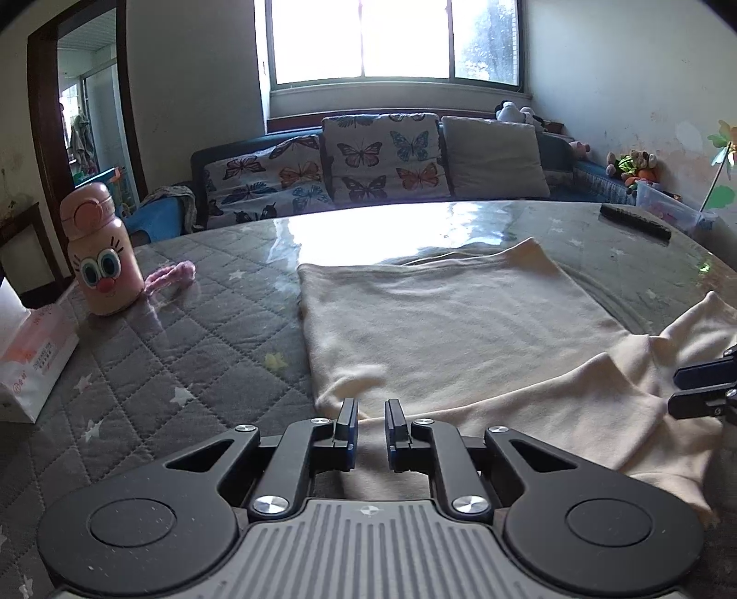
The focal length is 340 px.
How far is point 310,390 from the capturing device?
232mm

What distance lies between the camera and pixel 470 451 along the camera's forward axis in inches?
3.55

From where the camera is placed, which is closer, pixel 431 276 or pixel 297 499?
pixel 297 499

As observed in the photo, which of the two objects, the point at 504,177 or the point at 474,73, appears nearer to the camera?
the point at 504,177

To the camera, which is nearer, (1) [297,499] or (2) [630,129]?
(1) [297,499]

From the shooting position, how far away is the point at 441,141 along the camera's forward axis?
1.644 metres

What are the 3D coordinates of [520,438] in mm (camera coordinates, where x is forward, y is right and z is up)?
(86, 42, -32)

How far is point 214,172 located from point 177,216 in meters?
0.360

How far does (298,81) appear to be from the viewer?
2.049 m

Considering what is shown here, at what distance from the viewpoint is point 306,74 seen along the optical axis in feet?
6.708

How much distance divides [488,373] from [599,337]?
5.01 inches

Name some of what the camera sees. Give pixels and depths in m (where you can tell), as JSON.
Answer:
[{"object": "counter", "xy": [184, 360], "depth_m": 0.258}, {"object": "tissue box", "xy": [32, 355]}, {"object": "bottle", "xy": [102, 258], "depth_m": 0.283}, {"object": "sofa", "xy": [369, 166], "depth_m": 1.594}]

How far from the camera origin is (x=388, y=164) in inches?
62.97

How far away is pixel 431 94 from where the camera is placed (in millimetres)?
2157

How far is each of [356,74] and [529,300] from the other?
2613 mm

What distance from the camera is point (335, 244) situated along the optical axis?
42.5cm

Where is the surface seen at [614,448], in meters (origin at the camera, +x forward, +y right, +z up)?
(0.161, 0.149, -0.077)

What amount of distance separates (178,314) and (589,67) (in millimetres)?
2672
